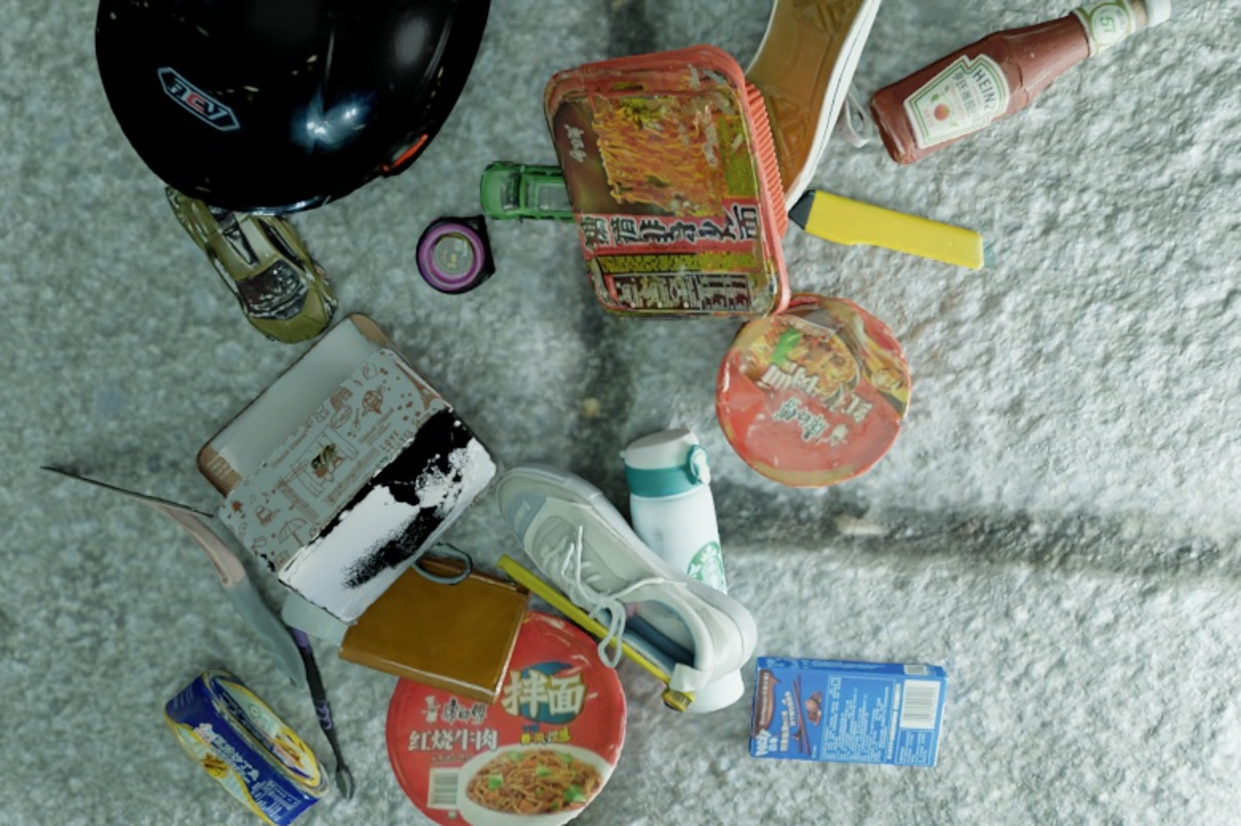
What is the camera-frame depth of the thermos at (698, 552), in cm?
115.7
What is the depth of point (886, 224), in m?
1.077
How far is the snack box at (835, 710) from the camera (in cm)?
122.1
